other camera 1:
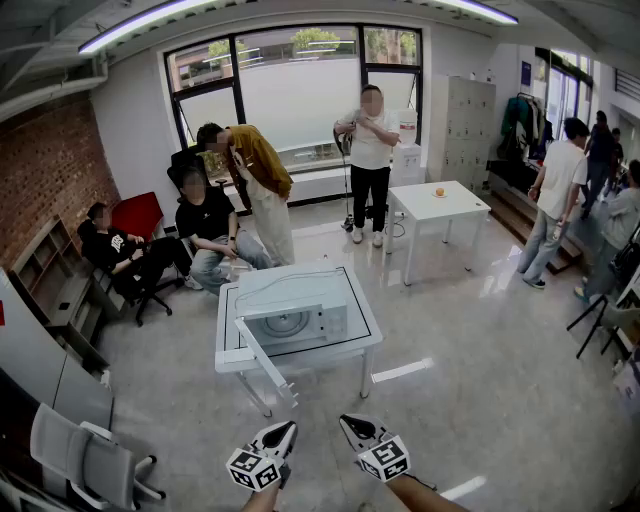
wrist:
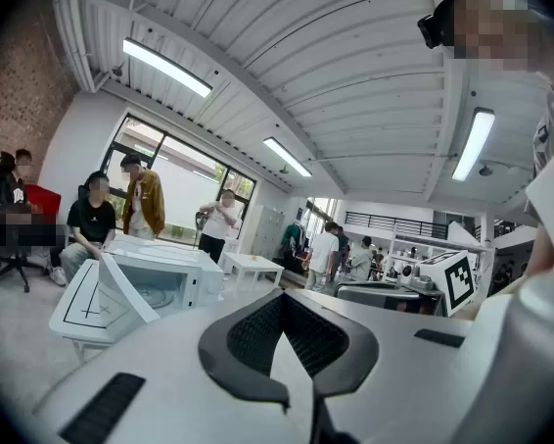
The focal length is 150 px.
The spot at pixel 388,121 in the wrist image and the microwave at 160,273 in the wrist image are 2.62 m apart.
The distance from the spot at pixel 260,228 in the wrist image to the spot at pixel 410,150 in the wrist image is 3.66 m.
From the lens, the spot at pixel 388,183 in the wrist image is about 2.77 m away.
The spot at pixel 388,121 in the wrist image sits 1.37 m from the camera.
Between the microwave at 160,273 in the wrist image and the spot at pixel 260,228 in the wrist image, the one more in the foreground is the microwave at 160,273 in the wrist image.
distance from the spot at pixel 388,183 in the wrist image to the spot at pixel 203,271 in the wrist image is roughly 3.71 m
